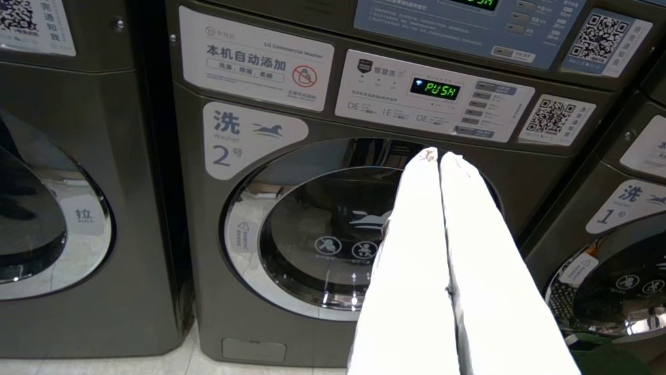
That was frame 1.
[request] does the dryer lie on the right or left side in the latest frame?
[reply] Left.
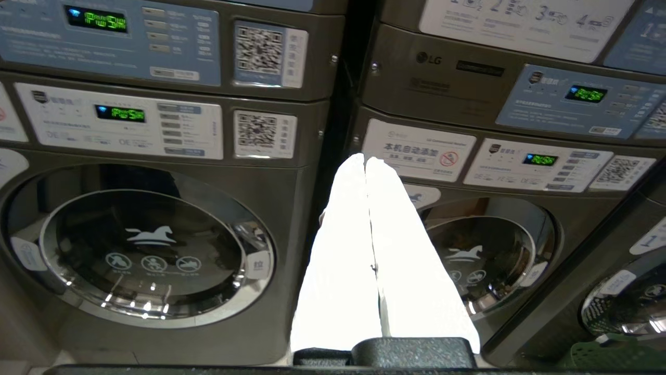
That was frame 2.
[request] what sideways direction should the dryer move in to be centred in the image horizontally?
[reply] Left.
